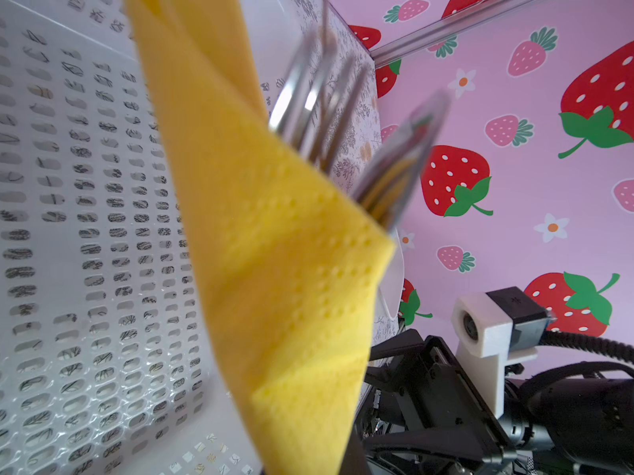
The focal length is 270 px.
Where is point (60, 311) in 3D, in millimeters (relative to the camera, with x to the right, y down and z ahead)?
(-155, 41, 158)

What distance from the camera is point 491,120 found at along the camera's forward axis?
2.171 feet

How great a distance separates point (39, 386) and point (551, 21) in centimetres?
94.4

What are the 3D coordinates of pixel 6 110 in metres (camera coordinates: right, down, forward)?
(-0.166, -0.064, 0.145)

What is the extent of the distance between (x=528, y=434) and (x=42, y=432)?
344 mm

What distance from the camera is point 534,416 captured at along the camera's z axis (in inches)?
8.55

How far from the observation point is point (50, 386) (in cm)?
15.2

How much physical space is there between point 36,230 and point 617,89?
2.964ft

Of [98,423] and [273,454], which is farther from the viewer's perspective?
[98,423]

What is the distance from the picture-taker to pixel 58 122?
16.4cm

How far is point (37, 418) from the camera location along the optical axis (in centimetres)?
14.6

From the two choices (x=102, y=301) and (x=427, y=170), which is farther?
(x=427, y=170)

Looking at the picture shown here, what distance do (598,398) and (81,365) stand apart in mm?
353

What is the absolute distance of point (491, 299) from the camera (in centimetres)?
18.4

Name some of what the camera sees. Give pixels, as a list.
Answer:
- utensils [314,101]

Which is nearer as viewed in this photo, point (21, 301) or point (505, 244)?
point (21, 301)

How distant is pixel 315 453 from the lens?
6.3cm

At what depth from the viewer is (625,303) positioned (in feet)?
1.886
